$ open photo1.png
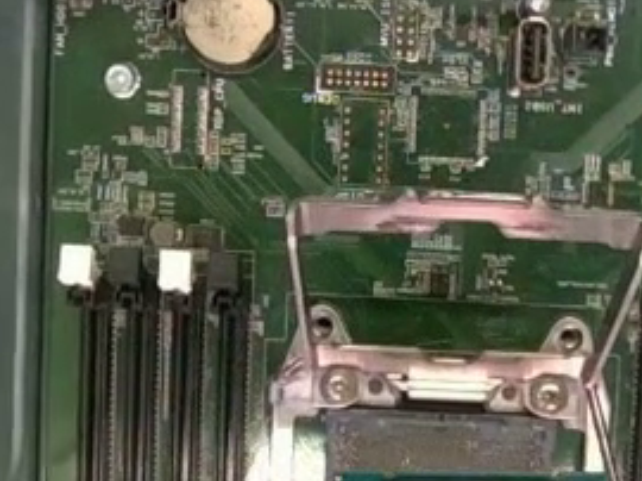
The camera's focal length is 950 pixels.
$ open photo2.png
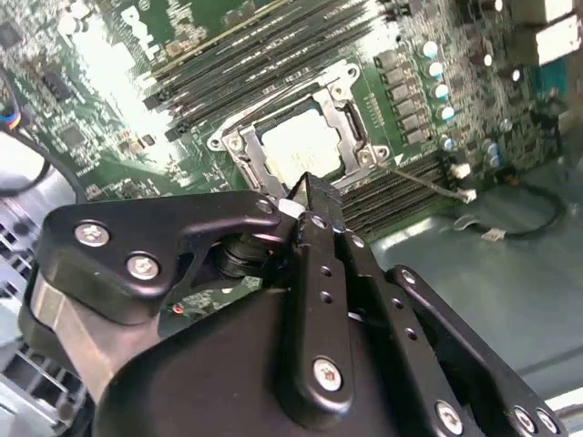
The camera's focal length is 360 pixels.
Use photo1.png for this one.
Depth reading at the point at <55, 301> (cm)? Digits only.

21.7

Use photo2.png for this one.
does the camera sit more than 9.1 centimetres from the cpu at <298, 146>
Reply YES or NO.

YES

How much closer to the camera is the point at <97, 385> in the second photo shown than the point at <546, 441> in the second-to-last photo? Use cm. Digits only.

14.1

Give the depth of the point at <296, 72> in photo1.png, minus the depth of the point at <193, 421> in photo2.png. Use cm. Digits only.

16.0

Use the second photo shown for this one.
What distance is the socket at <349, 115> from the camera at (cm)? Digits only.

22.6

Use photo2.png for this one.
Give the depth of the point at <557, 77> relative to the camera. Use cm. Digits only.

21.9

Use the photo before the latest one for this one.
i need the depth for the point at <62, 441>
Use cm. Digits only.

22.0

